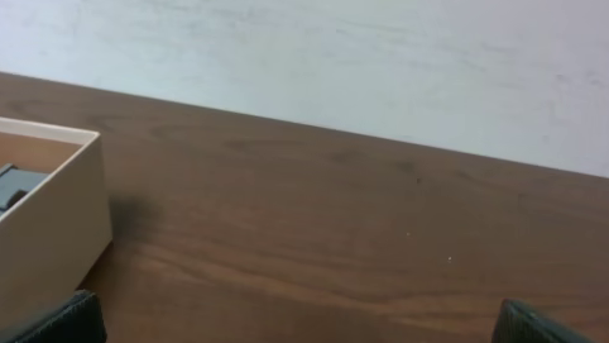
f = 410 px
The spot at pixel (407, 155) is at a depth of 22.6 inches.
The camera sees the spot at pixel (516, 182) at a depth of 21.6 inches.
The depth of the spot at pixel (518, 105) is 22.2 inches.
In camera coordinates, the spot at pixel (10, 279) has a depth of 8.4 inches.
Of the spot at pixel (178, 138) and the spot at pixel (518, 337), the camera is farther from the spot at pixel (178, 138).
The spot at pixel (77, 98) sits 23.0 inches from the camera.
